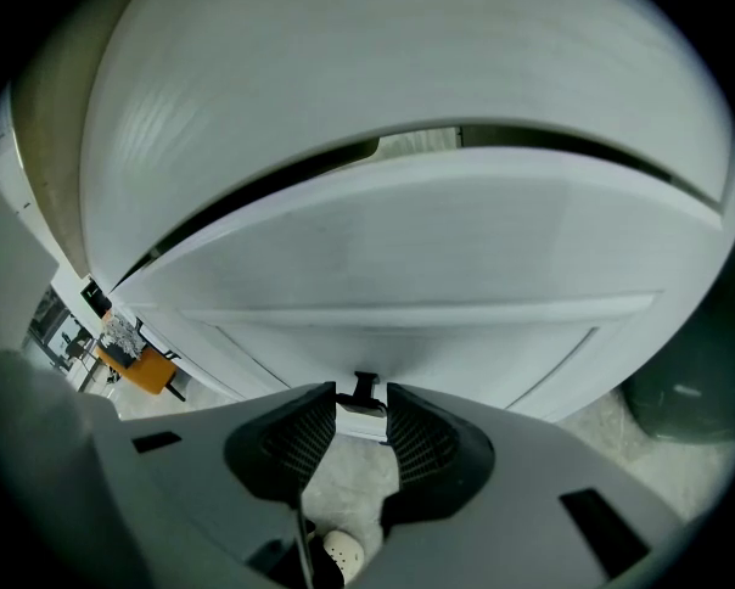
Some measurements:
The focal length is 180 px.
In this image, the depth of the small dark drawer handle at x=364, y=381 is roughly 12 centimeters.
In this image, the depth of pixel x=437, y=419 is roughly 7 centimeters.
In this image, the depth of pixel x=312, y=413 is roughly 9 centimeters.
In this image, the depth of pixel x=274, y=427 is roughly 6 centimeters.
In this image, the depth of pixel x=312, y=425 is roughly 8 centimeters.
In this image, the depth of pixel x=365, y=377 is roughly 12 centimeters.
